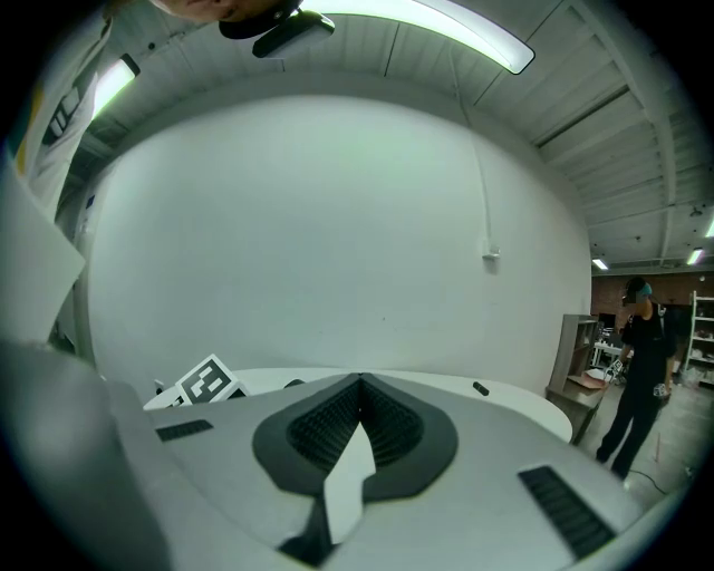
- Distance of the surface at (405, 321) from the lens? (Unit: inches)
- Approx. 26.9 in
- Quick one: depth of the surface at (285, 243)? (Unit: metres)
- Approx. 0.635 m
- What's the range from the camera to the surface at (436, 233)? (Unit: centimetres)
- Approx. 70.0 cm
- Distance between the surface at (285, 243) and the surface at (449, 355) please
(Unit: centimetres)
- Approx. 87.4 cm
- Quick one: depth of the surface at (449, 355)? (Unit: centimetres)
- Approx. 70.2 cm
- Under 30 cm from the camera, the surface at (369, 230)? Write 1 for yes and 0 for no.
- 0
